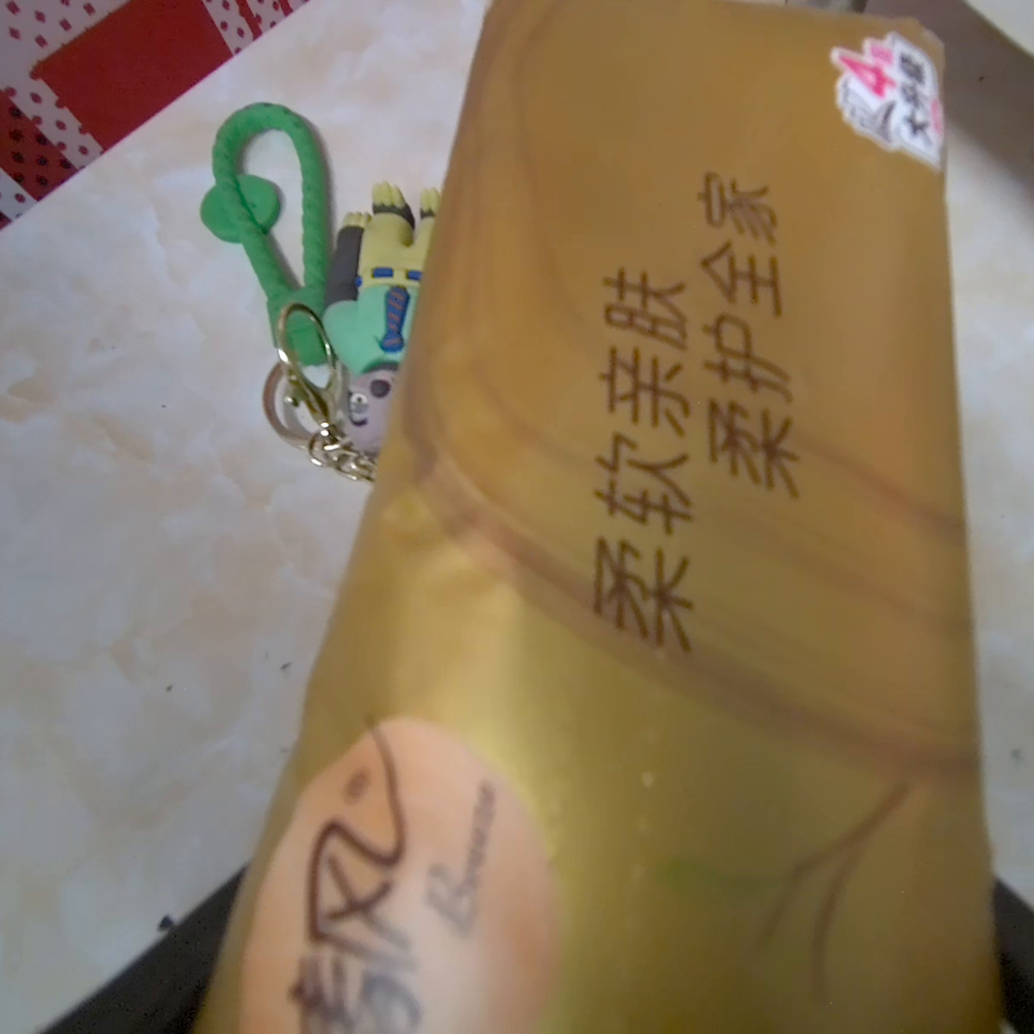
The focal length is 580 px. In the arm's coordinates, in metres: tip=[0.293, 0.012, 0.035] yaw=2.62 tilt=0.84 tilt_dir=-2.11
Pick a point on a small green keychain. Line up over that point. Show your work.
Small green keychain: at (343, 317)
Going straight down, the gripper lands at: (604, 819)
Offset right in the picture ≈ -0.064 m
Offset up in the picture ≈ 0.106 m
Picture right, in the arm's axes = (cos(yaw), sin(yaw)) = (cos(2.62), sin(2.62)) = (-0.867, 0.498)
Picture up, in the arm's axes = (-sin(yaw), cos(yaw)) = (-0.498, -0.867)
Move = offset right * picture right + offset up * picture up = -0.064 * (-0.867, 0.498) + 0.106 * (-0.498, -0.867) = (0.003, -0.124) m
Goal = tip + move = (0.293, 0.012) + (0.003, -0.124) = (0.296, -0.112) m
Length of the move = sqrt(0.003^2 + (-0.124)^2) = 0.124 m
Lined up before moving (within 0.02 m)? 0.124 >= 0.02, so no
